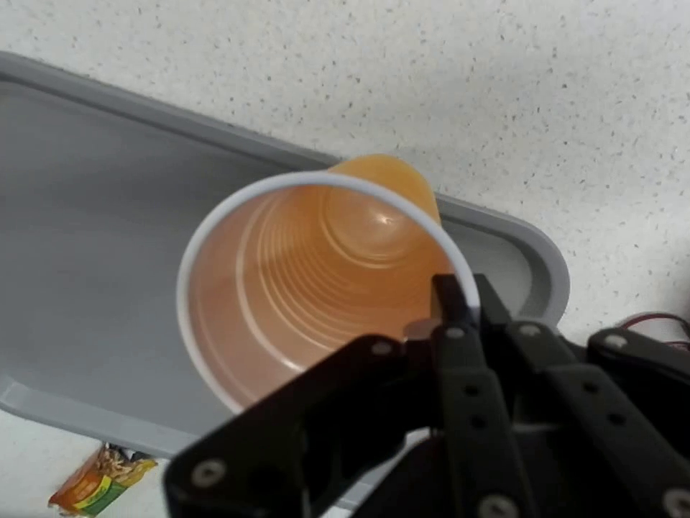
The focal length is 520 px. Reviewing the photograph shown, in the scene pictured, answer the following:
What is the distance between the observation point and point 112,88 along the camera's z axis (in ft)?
1.008

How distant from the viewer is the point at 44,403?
17.89 inches

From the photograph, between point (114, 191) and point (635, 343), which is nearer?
point (635, 343)

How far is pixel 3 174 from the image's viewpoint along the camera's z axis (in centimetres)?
35.2

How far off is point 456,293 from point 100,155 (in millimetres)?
272

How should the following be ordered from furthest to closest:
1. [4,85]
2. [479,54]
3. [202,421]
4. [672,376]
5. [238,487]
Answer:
[202,421], [4,85], [479,54], [672,376], [238,487]

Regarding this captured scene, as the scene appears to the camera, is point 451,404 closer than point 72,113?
Yes

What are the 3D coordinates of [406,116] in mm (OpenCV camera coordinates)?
(35, -81, 297)

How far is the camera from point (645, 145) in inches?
11.27

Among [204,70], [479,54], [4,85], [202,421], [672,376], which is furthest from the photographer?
[202,421]

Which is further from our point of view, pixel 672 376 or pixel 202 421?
pixel 202 421

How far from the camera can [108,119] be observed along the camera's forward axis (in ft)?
1.055

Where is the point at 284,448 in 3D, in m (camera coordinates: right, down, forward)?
(-0.010, 0.032, 0.090)

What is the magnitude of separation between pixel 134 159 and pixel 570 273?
0.939 feet

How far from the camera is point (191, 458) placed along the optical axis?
8.9 centimetres

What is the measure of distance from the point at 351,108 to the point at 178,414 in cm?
29.9

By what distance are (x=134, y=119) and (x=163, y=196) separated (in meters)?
0.051

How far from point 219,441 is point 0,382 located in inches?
17.70

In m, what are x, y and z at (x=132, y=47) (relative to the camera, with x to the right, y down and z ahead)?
(-0.119, -0.119, 0.300)

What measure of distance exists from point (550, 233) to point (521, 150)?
2.32 inches

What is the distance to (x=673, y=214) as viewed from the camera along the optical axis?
304 mm

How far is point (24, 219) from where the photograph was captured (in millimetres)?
369

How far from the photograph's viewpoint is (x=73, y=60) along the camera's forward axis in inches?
12.16
